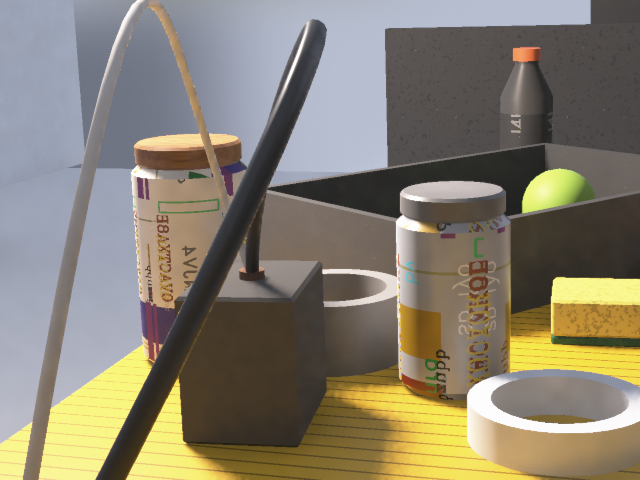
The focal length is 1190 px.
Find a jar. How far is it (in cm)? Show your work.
Pixel: (452, 287)
Endpoints: (453, 181), (453, 399)
Size in the image = 399 - 181 = 218 px
True size ≈ 13.6 cm
Distance from the camera = focal length · true size / size in the image = 1190 · 13.6 / 218 = 74.2 cm
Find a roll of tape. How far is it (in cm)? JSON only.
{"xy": [553, 440], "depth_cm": 61.6}
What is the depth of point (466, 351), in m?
0.722
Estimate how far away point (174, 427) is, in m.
0.705
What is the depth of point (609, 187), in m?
1.205
